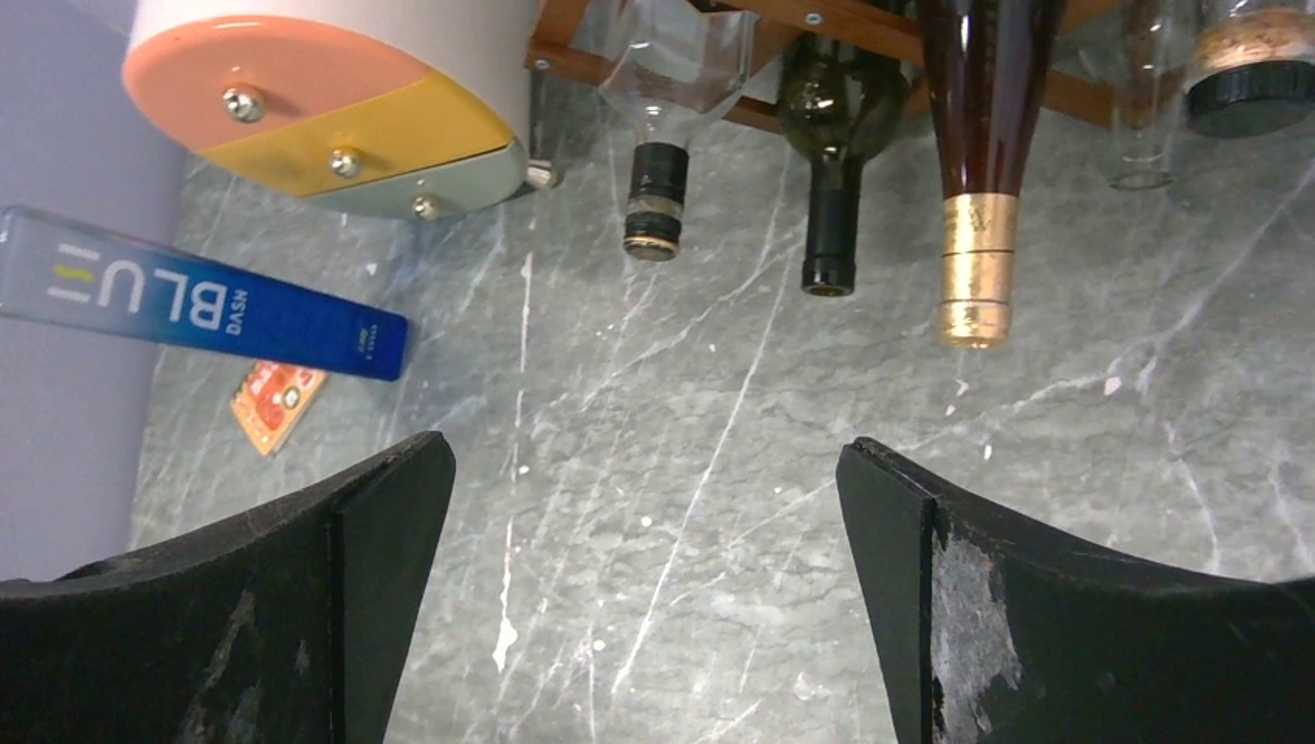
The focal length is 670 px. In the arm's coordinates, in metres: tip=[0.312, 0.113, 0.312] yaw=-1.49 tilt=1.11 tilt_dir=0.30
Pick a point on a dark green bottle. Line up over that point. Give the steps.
Dark green bottle: at (842, 99)
Spot straight below the gripper: (855, 486)
Error right in the picture ~ 0.020 m
Error up in the picture ~ 0.202 m
Picture right, in the arm's axes = (cos(yaw), sin(yaw)) = (cos(-1.49), sin(-1.49)) = (0.081, -0.997)
Picture up, in the arm's axes = (-sin(yaw), cos(yaw)) = (0.997, 0.081)
Move = error right * picture right + error up * picture up = 0.020 * (0.081, -0.997) + 0.202 * (0.997, 0.081) = (0.203, -0.004) m
Goal = tip + move = (0.312, 0.113) + (0.203, -0.004) = (0.515, 0.109) m
Length of the move = sqrt(0.203**2 + (-0.004)**2) = 0.203 m
Lined up to begin with (within 0.02 m)? 0.203 >= 0.02, so no
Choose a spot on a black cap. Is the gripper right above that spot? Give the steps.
Black cap: at (1253, 99)
Spot straight below the gripper: (855, 486)
Error right in the picture ~ 0.147 m
Error up in the picture ~ 0.098 m
Picture right, in the arm's axes = (cos(yaw), sin(yaw)) = (cos(-1.49), sin(-1.49)) = (0.081, -0.997)
Picture up, in the arm's axes = (-sin(yaw), cos(yaw)) = (0.997, 0.081)
Move = error right * picture right + error up * picture up = 0.147 * (0.081, -0.997) + 0.098 * (0.997, 0.081) = (0.110, -0.139) m
Goal = tip + move = (0.312, 0.113) + (0.110, -0.139) = (0.422, -0.026) m
Length of the move = sqrt(0.110**2 + (-0.139)**2) = 0.177 m
Lined up (within 0.02 m)? 0.177 >= 0.02, so no
